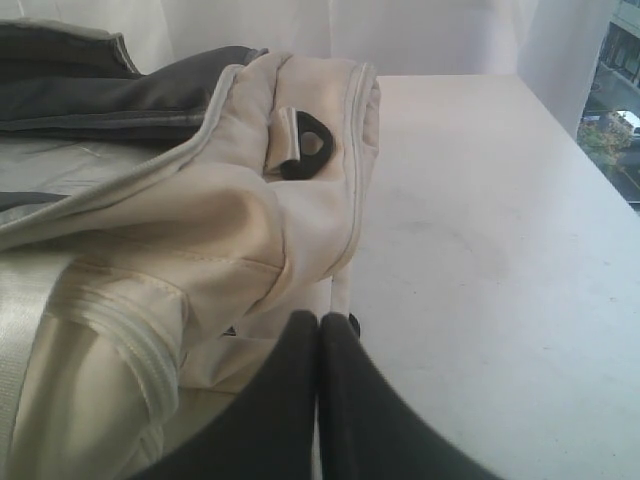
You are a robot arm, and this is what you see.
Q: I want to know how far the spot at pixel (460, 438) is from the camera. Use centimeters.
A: About 26.2 cm from the camera.
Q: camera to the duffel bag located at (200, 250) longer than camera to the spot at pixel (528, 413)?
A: No
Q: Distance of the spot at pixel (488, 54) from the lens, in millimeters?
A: The camera is 752 mm from the spot at pixel (488, 54).
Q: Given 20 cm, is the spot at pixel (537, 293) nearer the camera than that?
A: No
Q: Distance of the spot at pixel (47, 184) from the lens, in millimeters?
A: 338 mm, roughly.
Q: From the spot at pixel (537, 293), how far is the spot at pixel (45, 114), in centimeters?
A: About 38.3 cm, straight-line.
